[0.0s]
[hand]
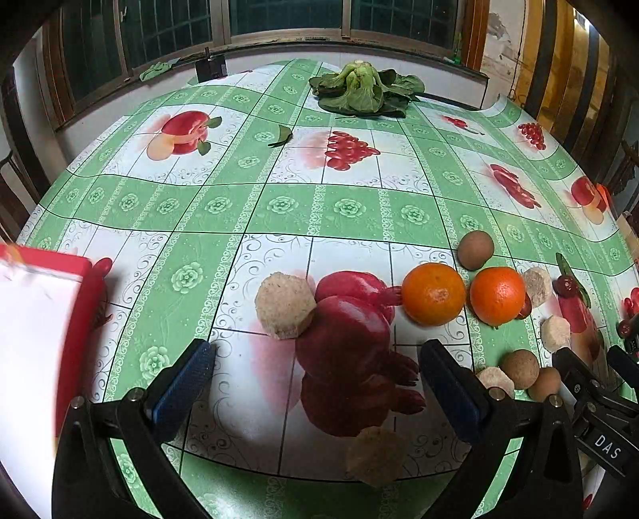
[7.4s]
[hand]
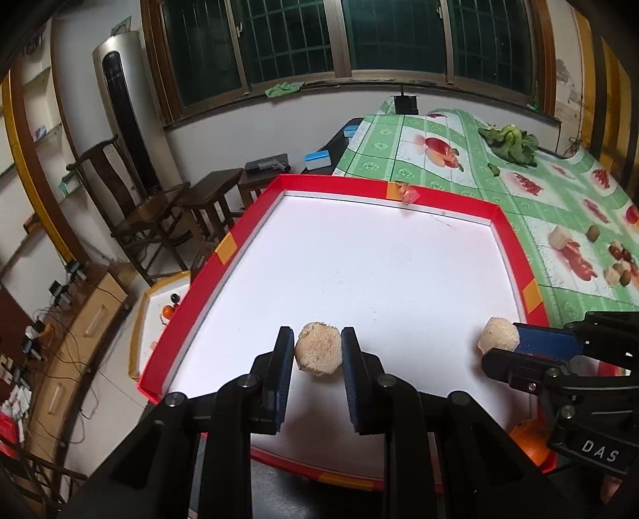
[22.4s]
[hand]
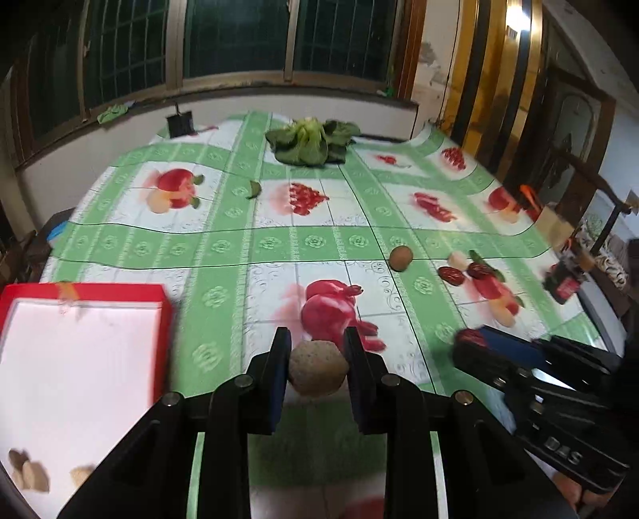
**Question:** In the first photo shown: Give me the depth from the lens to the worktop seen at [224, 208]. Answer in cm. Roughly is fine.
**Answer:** 17 cm

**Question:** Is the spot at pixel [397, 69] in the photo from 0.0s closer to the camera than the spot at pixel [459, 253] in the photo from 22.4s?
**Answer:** nope

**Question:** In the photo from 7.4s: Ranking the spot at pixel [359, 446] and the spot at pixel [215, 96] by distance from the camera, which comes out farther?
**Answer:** the spot at pixel [215, 96]

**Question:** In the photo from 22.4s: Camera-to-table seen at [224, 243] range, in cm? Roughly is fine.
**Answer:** 24 cm

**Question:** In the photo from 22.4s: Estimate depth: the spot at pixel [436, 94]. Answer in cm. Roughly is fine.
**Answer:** 107 cm

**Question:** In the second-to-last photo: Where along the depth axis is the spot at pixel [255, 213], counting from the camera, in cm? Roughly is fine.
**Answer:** 23 cm

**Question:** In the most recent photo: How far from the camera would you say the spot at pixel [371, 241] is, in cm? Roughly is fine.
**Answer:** 27 cm

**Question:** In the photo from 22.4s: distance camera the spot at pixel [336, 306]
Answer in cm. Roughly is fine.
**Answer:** 20 cm

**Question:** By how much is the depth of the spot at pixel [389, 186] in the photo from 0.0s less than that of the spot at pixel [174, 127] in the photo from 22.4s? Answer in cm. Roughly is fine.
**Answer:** 19 cm

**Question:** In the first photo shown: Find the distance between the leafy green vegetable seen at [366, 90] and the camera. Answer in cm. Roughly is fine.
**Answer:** 27 cm

